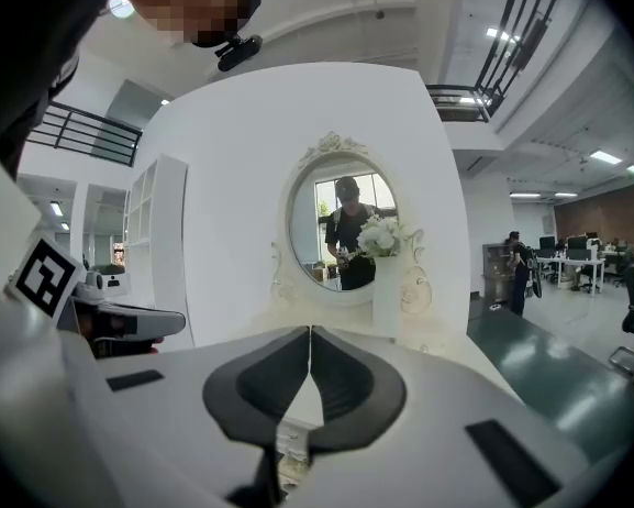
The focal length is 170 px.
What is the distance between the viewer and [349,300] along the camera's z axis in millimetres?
619

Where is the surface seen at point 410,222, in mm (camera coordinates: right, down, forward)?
(334, -110, 542)

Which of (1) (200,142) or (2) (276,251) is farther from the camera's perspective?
(1) (200,142)

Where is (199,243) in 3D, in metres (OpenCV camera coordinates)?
(-0.763, -0.063, 0.938)

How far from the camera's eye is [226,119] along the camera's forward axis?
0.862 meters

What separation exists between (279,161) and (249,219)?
1.036 ft

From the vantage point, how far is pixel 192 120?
41.12 inches

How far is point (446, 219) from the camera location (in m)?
0.511

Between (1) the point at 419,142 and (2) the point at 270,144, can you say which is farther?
(2) the point at 270,144

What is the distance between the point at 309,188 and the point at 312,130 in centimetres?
28.0

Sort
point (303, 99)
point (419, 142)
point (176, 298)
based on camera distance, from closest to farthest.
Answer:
point (419, 142), point (303, 99), point (176, 298)

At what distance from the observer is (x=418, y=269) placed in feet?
1.747

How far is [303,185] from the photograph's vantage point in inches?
27.13

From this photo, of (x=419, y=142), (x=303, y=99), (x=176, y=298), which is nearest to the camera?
(x=419, y=142)

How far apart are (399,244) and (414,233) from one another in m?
0.184

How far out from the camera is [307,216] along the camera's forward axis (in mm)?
692

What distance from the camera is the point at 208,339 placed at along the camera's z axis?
0.936 meters

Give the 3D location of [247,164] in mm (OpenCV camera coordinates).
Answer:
(-368, -477, 775)

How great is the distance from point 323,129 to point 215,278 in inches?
38.30

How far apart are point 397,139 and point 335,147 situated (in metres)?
0.253

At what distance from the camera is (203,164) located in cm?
93.3

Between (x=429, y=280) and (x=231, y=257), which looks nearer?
(x=429, y=280)

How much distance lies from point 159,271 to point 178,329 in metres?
1.169
